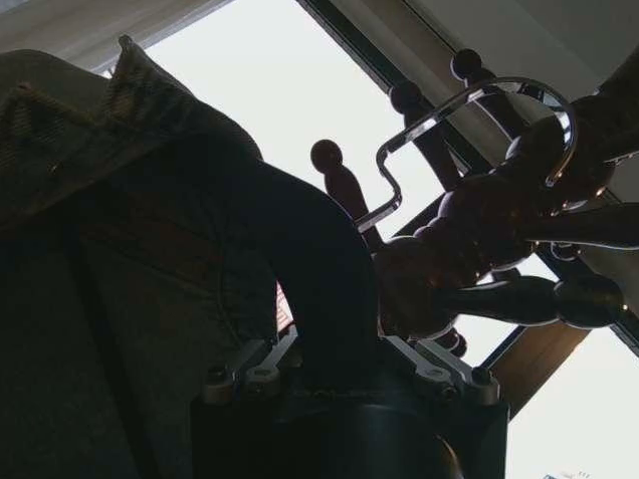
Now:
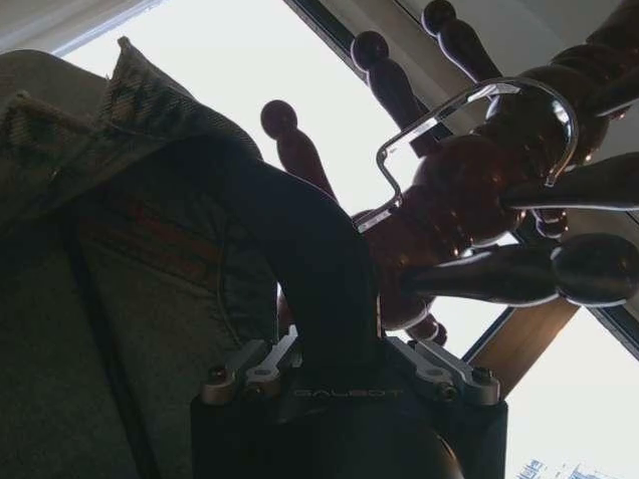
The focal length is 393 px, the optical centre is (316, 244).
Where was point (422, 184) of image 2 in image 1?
[448, 217]
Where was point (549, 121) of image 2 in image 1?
[561, 161]
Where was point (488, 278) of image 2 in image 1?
[505, 304]
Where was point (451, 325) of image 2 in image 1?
[468, 335]
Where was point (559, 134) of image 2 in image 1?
[571, 176]
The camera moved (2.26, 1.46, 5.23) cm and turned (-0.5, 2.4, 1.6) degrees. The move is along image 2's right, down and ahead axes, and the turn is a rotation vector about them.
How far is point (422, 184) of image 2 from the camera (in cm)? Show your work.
In image 1: (448, 217)
Lens distortion: small
Without the rotation = (448, 217) rotated by (0.5, -2.4, -1.6) degrees = (429, 211)
Shift in y = 211 − 184 = 27 px
Pixels from centre = 211 − 244 = -33 px
Depth = (focal length × move down − pixels from centre × move ahead) / shift = (393 × 1.46 − (-33) × 5.23) / 27 = (573.78 − (-172.59)) / 27 = 746.37 / 27 = 27.6 cm
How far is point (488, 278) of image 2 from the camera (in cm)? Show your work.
In image 1: (505, 304)
Lens distortion: small
Without the rotation = (505, 304) rotated by (0.5, -2.4, -1.6) degrees = (486, 294)
Shift in y = 294 − 278 = 16 px
Pixels from centre = 294 − 244 = 50 px
Depth = (focal length × move down − pixels from centre × move ahead) / shift = (393 × 1.46 − 50 × 5.23) / 16 = (573.78 − 261.5) / 16 = 312.28 / 16 = 19.5 cm
